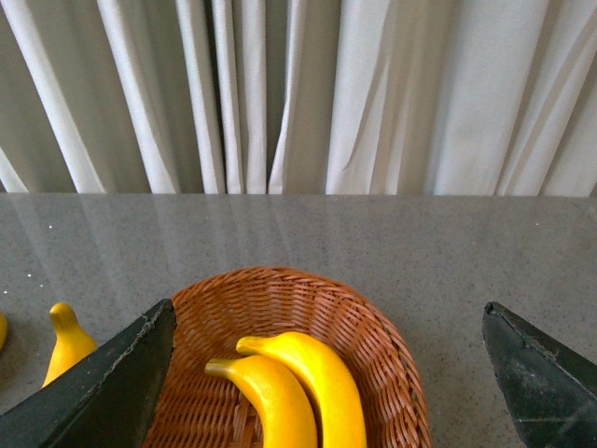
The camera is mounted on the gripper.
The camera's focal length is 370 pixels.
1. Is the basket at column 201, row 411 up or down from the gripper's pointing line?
Down.
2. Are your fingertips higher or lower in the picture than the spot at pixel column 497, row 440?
Higher.
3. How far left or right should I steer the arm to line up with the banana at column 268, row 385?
3.2 cm to the left.
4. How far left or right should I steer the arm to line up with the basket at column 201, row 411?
9.0 cm to the left.
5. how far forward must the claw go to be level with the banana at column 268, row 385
11.1 cm.
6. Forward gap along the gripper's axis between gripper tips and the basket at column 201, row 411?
11.6 cm.
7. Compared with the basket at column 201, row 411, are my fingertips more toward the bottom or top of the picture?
Top.
